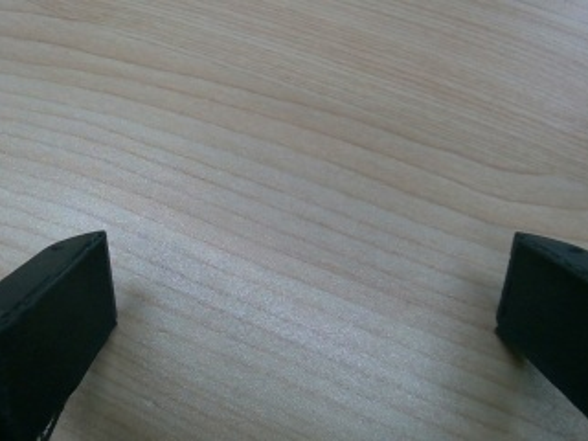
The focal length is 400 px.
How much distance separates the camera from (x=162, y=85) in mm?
129

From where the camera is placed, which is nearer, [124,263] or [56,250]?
[56,250]

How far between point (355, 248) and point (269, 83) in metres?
0.06

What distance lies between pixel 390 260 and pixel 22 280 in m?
0.08

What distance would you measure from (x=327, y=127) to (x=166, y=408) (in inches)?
3.51

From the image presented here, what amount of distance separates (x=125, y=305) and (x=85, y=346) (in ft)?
0.09

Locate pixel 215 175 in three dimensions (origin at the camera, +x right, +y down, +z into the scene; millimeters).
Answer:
(-23, -13, 115)

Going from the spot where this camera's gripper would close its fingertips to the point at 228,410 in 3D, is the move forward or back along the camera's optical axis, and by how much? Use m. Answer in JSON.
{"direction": "back", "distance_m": 0.023}

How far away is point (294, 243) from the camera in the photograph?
10.7cm

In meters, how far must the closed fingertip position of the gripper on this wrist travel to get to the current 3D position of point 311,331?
0.03

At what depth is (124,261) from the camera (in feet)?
0.34

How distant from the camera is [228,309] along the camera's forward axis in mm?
99

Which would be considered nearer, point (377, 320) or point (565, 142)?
point (377, 320)

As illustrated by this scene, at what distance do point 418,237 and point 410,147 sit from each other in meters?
0.03

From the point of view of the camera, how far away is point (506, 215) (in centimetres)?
11.3

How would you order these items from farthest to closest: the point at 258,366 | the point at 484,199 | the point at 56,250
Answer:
the point at 484,199, the point at 258,366, the point at 56,250

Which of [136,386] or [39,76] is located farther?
[39,76]

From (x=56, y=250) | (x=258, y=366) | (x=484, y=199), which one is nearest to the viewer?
(x=56, y=250)

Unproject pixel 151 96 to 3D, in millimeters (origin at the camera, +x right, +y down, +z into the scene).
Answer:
(-46, -40, 127)

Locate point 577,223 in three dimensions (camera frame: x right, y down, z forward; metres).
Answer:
(0.077, 0.001, 0.113)

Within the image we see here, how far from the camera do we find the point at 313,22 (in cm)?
14.5

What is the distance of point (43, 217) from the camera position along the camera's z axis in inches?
4.20

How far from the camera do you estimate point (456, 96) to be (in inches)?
5.19

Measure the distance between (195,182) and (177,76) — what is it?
4.3cm

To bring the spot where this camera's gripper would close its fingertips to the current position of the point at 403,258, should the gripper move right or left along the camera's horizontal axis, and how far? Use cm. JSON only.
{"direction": "right", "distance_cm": 2.7}

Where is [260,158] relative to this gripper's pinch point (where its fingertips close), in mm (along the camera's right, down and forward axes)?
(-12, -25, 5)

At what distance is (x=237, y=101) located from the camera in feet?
0.42
